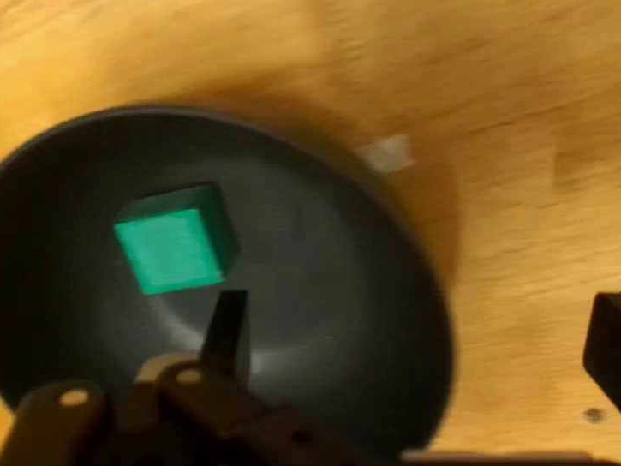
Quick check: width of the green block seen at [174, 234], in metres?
0.040 metres.
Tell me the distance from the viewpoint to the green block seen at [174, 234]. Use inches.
9.1 inches.
